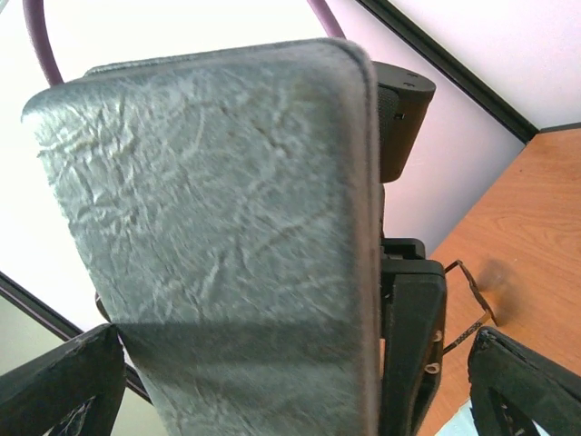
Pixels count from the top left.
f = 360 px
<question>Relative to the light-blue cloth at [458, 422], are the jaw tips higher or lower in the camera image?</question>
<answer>Higher.</answer>
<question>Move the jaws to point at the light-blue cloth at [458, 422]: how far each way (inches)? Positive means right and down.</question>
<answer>[7.5, 12.8]</answer>
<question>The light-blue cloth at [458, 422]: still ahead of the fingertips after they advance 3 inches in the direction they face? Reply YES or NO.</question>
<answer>YES.</answer>
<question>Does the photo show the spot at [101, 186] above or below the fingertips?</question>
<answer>Above.</answer>
